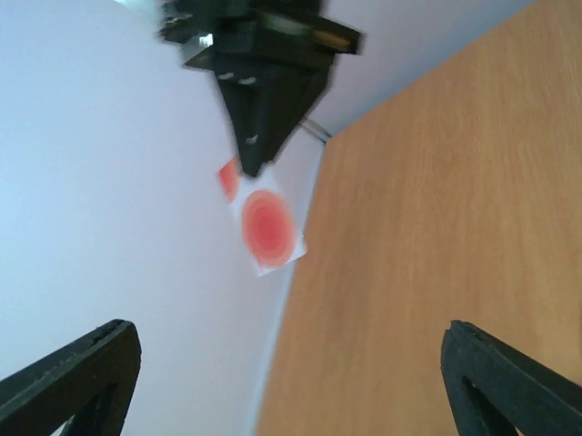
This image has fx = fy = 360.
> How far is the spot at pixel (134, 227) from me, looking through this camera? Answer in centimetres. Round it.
about 63 centimetres
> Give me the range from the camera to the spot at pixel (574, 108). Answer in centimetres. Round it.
about 39 centimetres
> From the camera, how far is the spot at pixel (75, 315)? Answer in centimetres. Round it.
about 54 centimetres
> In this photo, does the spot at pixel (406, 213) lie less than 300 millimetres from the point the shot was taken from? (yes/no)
no
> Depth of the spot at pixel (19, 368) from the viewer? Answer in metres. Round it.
about 0.49 metres
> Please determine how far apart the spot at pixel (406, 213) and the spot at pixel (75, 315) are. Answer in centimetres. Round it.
about 54 centimetres
